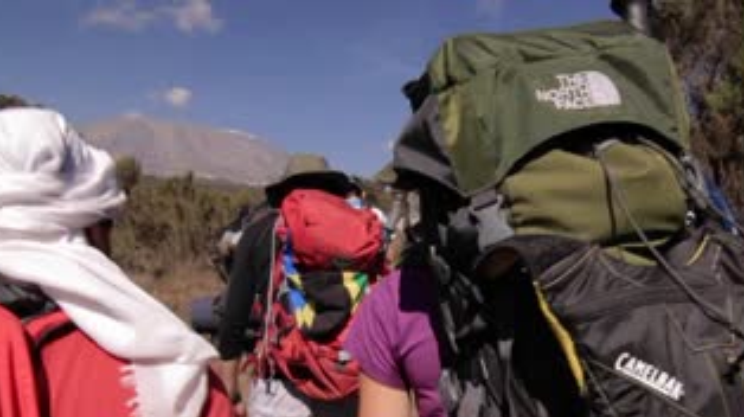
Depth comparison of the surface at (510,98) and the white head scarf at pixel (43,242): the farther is the surface at (510,98).
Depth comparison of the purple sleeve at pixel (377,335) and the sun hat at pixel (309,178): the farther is the sun hat.
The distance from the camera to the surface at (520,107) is 1.42 m.
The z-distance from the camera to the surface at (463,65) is 1.47 m.
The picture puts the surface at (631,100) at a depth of 1.48 m.
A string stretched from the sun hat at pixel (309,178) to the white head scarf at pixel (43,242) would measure 1.80 m.
